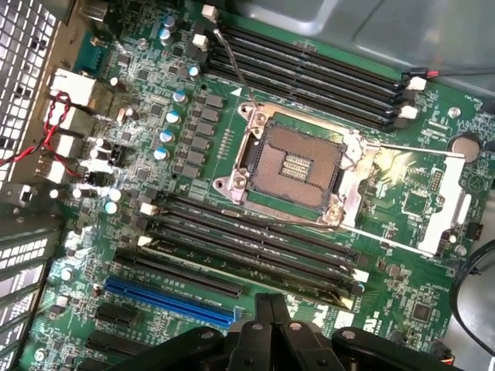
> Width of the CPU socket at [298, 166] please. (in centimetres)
5.9
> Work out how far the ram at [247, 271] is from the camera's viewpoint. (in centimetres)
20.3
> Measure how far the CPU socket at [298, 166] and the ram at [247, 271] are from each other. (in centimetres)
8.1
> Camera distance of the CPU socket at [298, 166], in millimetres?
218
